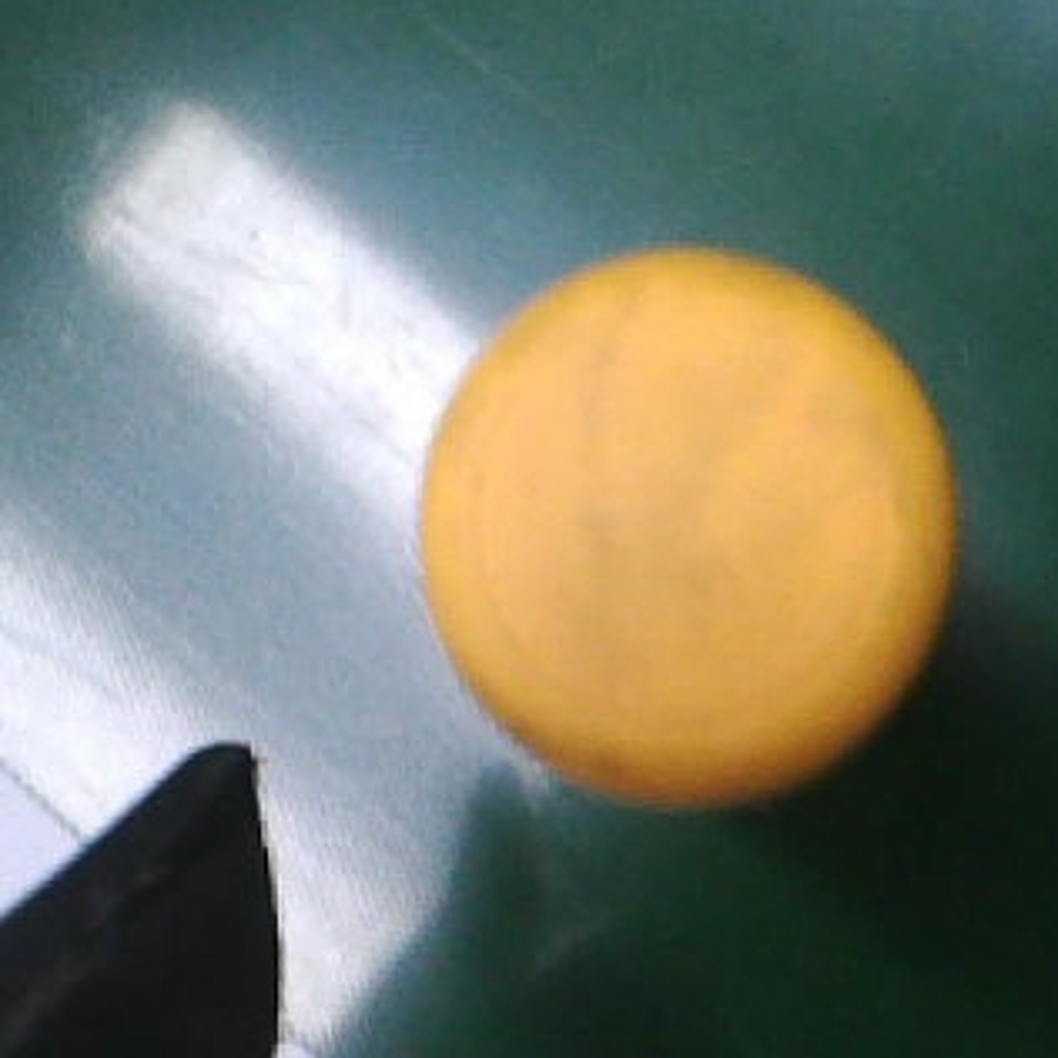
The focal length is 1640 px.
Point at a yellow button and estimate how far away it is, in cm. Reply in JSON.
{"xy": [691, 493], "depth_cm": 11.5}
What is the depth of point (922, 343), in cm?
18.9
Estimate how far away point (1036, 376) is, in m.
0.187
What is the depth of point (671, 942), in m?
0.179
